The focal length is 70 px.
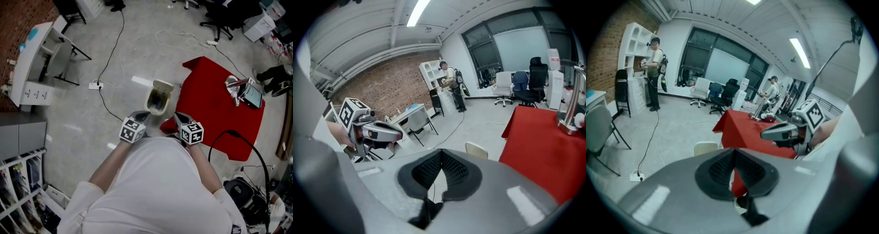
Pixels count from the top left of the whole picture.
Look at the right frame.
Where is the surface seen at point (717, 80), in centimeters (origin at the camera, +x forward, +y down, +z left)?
(253.4, -134.3, 61.1)

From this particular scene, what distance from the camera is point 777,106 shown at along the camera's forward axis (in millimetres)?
3436

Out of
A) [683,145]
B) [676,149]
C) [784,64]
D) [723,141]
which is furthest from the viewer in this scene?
[784,64]

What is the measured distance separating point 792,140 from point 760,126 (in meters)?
0.439

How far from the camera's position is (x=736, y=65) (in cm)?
246.8

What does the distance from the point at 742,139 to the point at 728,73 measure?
9.216 feet

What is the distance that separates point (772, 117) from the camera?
21.64 inches

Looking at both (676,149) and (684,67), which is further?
(684,67)

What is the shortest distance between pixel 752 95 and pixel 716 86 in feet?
6.510

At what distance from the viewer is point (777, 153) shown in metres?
0.370

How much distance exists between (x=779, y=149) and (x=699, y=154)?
0.611 metres

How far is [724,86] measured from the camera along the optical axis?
2.758 meters

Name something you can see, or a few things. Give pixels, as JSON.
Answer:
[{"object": "person", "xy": [655, 73]}]

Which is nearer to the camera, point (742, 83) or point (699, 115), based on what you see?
point (699, 115)

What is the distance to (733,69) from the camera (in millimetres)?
2518

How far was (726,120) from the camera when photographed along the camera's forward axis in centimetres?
65.9

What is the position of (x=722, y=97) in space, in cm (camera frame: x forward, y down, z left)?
(215.4, -55.9, 33.3)

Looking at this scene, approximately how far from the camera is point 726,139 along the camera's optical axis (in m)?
0.583
